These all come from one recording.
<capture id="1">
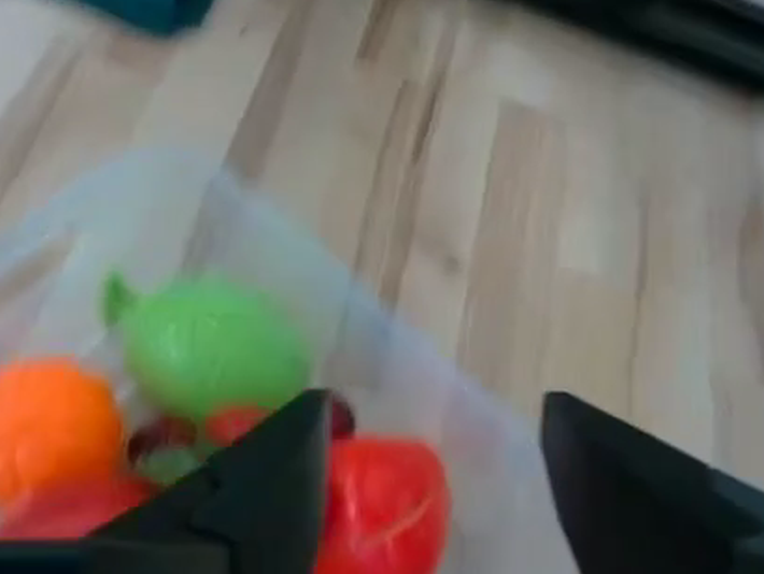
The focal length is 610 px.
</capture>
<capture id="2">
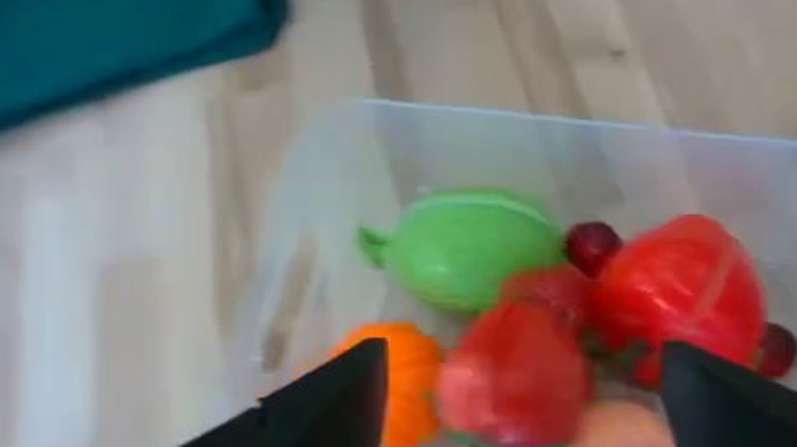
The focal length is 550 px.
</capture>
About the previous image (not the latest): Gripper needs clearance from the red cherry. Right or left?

right

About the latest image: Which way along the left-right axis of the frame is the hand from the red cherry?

left

